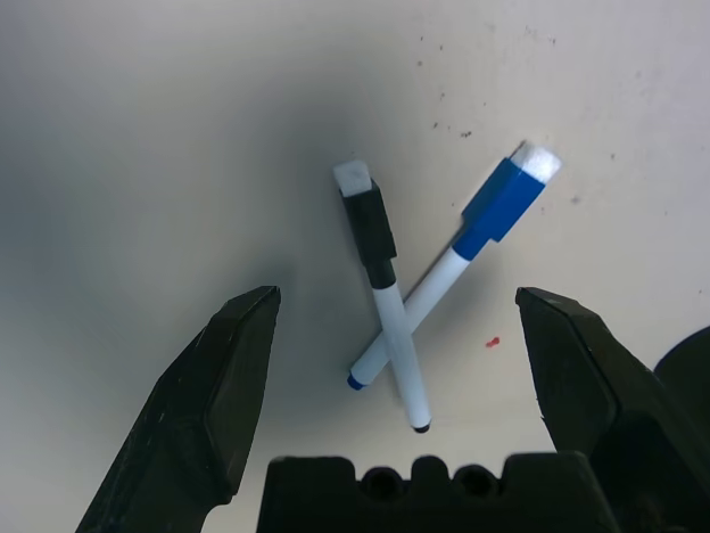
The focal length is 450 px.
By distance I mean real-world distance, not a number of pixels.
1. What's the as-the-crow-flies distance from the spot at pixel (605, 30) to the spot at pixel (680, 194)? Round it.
About 7 centimeters.
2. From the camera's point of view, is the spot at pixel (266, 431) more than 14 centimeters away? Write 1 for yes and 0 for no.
1
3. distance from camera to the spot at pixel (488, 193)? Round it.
About 14 centimeters.
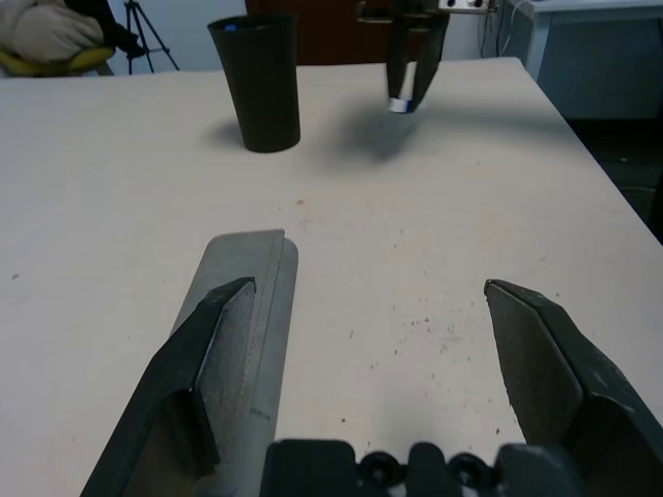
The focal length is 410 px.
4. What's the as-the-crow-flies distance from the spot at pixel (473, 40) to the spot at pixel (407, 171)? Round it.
About 171 centimeters.
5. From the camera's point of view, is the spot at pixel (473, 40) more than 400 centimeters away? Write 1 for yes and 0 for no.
0
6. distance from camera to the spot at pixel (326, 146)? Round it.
About 40 centimeters.
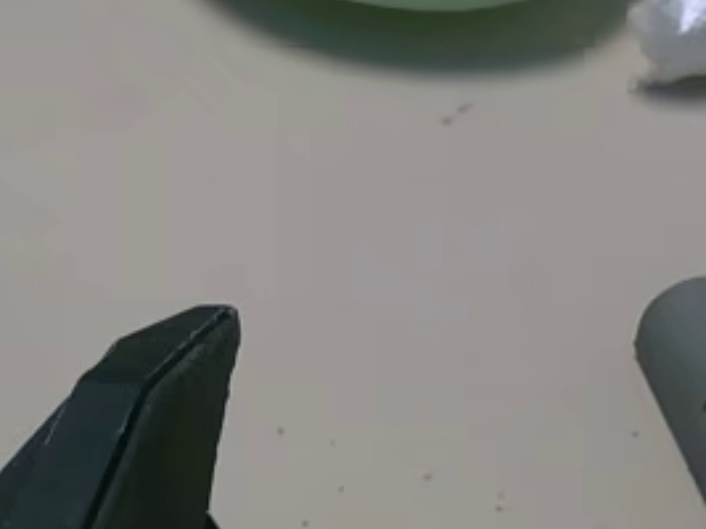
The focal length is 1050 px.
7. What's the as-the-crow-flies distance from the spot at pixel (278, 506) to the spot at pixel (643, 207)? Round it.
About 15 centimeters.
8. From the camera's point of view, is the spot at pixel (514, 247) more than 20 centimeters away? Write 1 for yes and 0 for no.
1
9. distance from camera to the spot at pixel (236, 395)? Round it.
About 23 centimeters.
